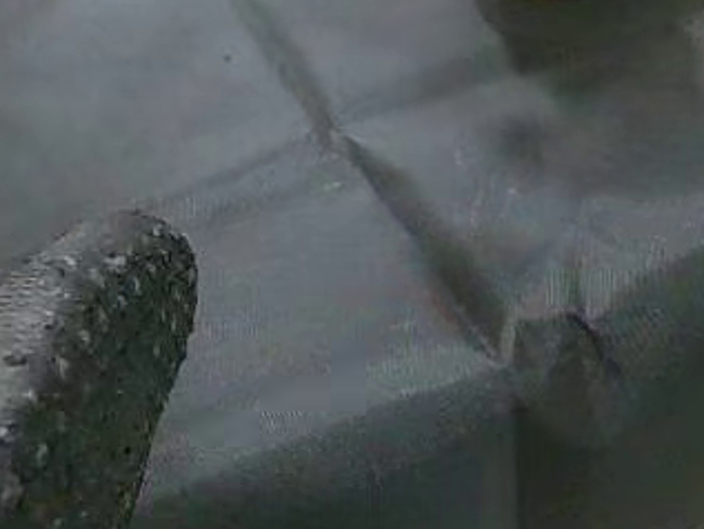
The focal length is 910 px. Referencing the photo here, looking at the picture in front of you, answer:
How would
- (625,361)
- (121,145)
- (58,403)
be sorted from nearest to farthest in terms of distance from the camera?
(58,403)
(625,361)
(121,145)

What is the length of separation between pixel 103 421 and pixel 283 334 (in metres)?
0.107

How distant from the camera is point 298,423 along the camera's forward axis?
175mm

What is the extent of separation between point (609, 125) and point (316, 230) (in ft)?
0.244

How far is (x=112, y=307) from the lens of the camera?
8.2 cm

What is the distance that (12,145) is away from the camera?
21.5cm

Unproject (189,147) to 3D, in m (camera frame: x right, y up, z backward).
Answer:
(-0.037, 0.028, -0.213)

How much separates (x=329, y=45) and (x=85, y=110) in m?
0.062

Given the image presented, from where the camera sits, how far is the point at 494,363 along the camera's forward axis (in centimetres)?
17.9

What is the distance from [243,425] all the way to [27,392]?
0.354 ft

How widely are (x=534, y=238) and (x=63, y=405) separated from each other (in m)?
0.138

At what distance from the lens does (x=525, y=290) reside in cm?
18.8

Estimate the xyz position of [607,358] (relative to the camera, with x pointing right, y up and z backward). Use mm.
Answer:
(50, -18, -178)

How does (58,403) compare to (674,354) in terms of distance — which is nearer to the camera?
(58,403)

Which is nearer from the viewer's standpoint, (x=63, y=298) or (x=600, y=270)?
(x=63, y=298)

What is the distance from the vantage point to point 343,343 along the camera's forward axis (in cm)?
18.3

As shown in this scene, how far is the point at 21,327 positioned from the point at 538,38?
0.600 feet

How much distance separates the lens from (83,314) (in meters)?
0.078

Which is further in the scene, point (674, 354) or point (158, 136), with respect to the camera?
point (158, 136)

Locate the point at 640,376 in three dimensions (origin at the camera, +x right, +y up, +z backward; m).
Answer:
(0.056, -0.022, -0.176)

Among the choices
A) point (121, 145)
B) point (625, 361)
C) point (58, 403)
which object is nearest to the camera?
point (58, 403)

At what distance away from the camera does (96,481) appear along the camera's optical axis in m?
0.076

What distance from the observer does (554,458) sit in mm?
172
